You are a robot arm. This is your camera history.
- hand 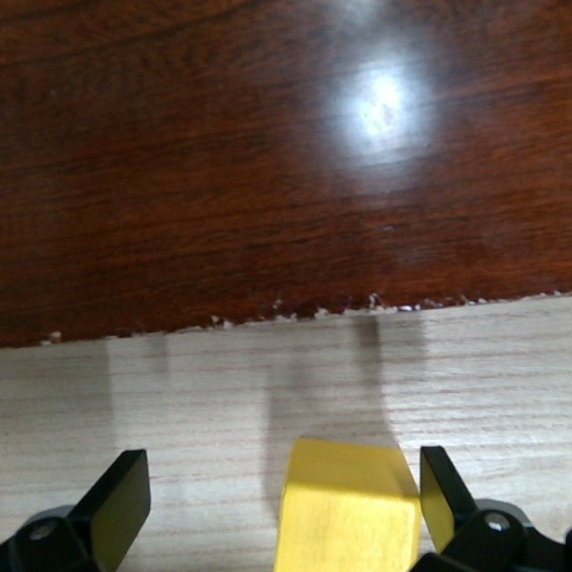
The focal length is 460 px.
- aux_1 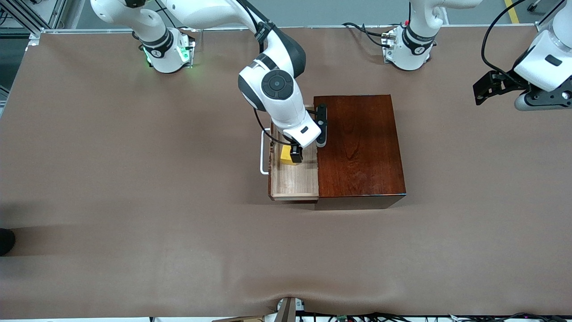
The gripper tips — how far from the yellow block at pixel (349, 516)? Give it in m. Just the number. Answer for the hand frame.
0.030
